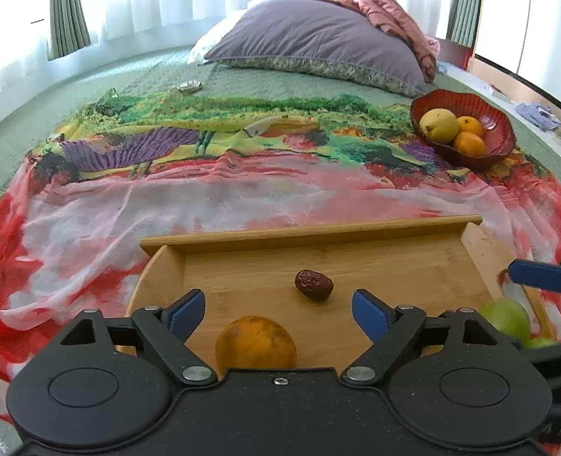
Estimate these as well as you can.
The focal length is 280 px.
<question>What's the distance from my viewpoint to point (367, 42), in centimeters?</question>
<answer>63.5 cm, roughly.</answer>
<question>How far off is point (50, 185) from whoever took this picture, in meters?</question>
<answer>Around 0.302 m.</answer>
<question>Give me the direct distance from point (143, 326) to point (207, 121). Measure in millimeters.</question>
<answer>Estimated: 398 mm.</answer>
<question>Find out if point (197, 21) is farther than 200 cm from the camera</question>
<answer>no</answer>
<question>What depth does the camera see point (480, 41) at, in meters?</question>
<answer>Roughly 0.984 m.</answer>
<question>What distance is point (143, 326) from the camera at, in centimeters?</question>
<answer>The depth is 7.9 cm.</answer>
